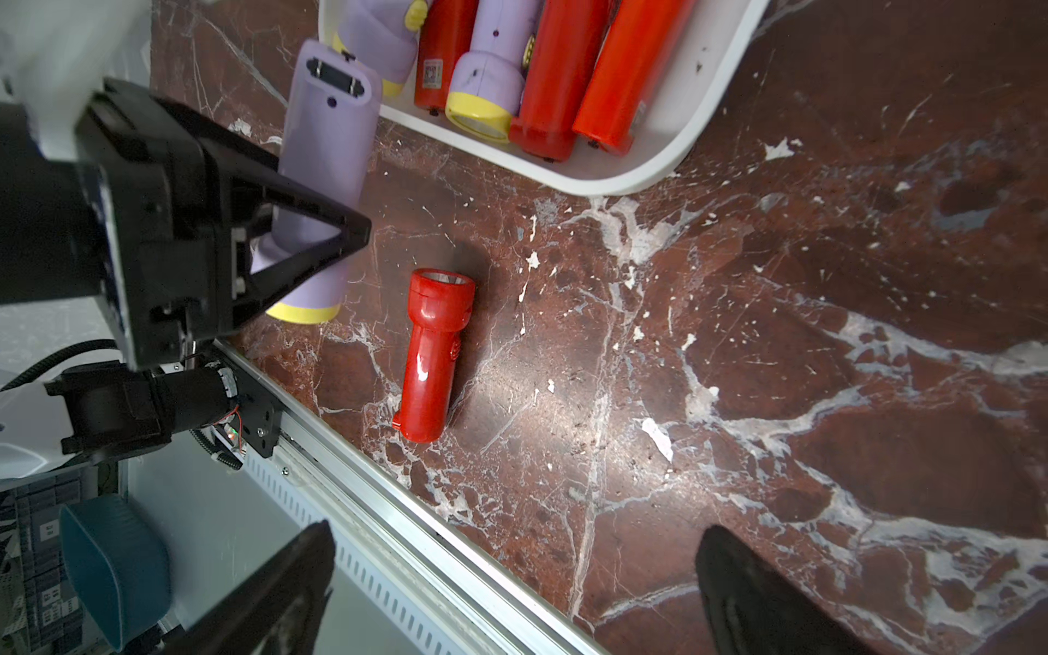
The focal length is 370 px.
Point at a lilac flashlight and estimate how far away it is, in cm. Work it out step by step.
Location: (482, 107)
Endpoints: (459, 58), (522, 72)
Size in pixels = √((522 − 459)² + (72 − 58)²) = 65 px
True size ≈ 3.6 cm
Distance = focal length × true size ÷ size in pixels = 370 × 3.6 ÷ 65 = 20.5 cm
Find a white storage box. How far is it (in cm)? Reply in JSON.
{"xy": [696, 69], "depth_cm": 19.6}
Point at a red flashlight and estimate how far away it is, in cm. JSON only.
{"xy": [442, 292], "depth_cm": 24.3}
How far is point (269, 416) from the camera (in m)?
0.409
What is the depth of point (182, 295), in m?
0.123
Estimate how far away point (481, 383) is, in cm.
28.5
